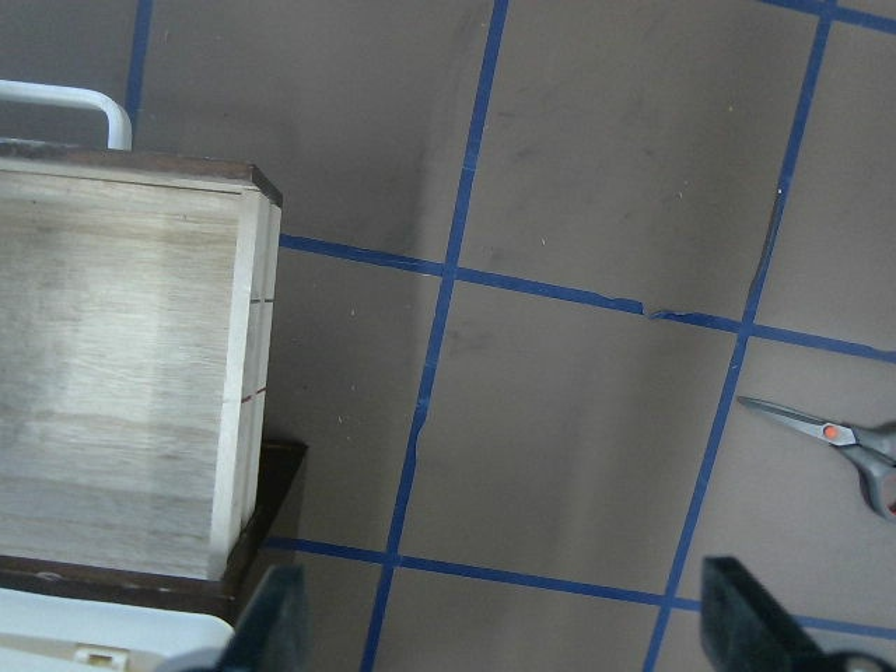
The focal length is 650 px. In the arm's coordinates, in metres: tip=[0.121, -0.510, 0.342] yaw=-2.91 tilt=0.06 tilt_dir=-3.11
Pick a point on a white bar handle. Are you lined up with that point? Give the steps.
White bar handle: pixel (88, 101)
Where the gripper would land: (442, 362)
Gap right in the image ≈ -0.188 m
Gap up in the image ≈ 0.167 m
Image right, in the arm's axes = (cos(yaw), sin(yaw)) = (cos(-2.91), sin(-2.91)) = (-0.973, -0.230)
Image up, in the arm's axes = (-sin(yaw), cos(yaw)) = (0.230, -0.973)
Move = gap right × image right + gap up × image up = -0.188 × (-0.973, -0.230) + 0.167 × (0.230, -0.973) = (0.221, -0.119) m
New position = tip + move = (0.121, -0.510) + (0.221, -0.119) = (0.342, -0.629) m
Length of the move = √(0.221² + (-0.119)²) = 0.251 m
Lined up (within 0.02 m)? 0.251 ≥ 0.02, so no
